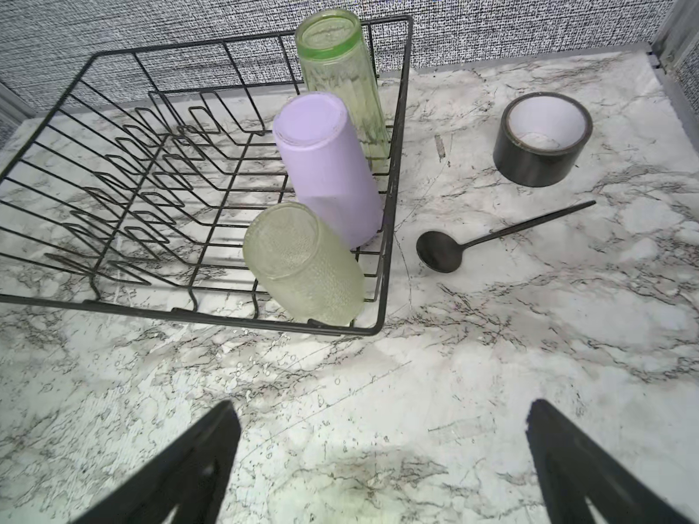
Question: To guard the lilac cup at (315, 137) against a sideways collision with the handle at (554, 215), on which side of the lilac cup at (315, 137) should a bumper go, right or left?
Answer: right

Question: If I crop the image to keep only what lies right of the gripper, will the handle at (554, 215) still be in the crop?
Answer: yes

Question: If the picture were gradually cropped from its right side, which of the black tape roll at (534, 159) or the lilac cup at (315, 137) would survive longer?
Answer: the lilac cup

